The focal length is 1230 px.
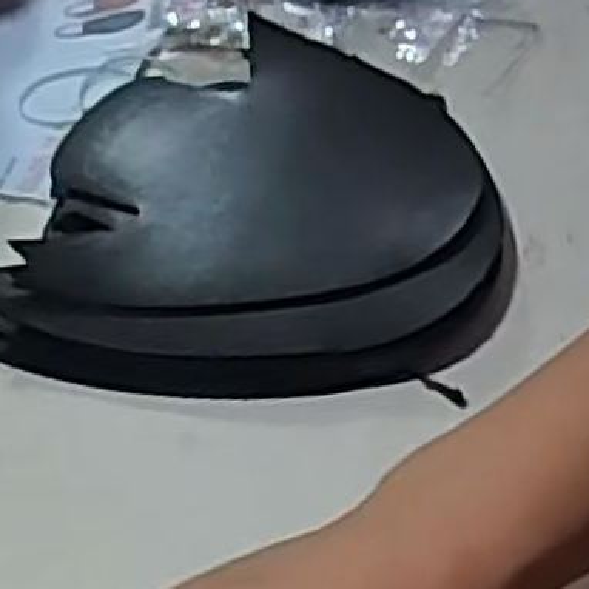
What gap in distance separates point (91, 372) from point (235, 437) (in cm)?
6.1

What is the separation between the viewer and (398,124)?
0.52 m

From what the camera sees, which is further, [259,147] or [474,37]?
[474,37]

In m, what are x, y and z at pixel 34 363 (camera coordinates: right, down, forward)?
(-0.096, 0.025, 0.453)

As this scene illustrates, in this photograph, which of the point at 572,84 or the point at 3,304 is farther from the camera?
the point at 572,84

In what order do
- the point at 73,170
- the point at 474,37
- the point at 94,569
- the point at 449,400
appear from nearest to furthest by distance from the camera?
1. the point at 94,569
2. the point at 449,400
3. the point at 73,170
4. the point at 474,37

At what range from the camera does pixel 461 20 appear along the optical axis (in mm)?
589

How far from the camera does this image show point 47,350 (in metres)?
0.45

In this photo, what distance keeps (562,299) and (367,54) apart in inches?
6.77

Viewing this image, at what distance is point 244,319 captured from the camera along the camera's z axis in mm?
447

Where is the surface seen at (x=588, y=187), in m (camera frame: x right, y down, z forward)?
(0.119, -0.044, 0.505)

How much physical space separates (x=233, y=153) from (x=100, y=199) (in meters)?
0.06

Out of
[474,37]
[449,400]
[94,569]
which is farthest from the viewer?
[474,37]

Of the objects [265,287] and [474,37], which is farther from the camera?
[474,37]

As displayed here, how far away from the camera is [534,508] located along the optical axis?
0.29m

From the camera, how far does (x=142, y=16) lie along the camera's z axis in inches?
23.98

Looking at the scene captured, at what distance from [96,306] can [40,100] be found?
155mm

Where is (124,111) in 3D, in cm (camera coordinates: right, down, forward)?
(-7.5, -8.1, 54.0)

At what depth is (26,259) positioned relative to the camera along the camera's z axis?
18.90 inches

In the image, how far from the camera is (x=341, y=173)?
19.62 inches

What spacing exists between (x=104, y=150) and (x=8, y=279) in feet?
0.26

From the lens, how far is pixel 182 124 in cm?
52.9

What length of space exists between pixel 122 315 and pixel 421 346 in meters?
0.11
